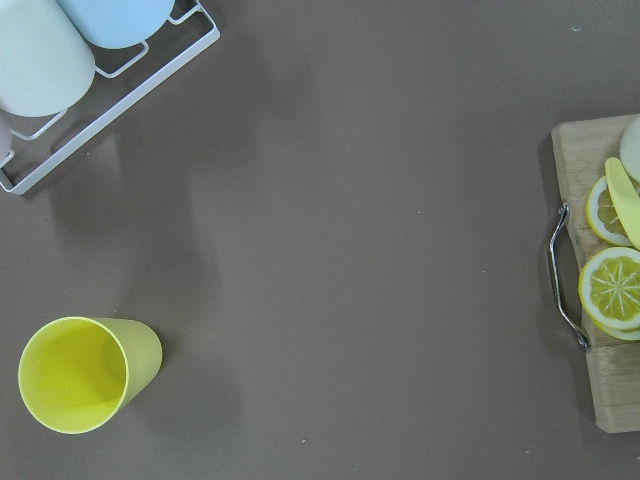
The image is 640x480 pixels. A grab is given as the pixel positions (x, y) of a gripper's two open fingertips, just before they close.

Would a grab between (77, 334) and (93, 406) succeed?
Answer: No

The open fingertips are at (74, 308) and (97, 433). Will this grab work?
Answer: Yes

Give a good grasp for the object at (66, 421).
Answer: [[78, 306], [114, 429]]

